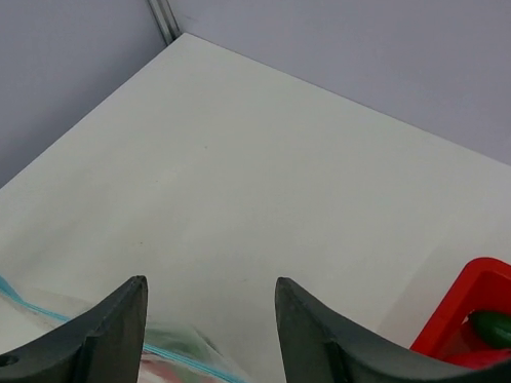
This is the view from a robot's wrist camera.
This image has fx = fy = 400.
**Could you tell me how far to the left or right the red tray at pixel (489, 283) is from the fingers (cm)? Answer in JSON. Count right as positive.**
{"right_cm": 24.4}

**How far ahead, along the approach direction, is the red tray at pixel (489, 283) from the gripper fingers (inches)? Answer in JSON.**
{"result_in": 4.3}

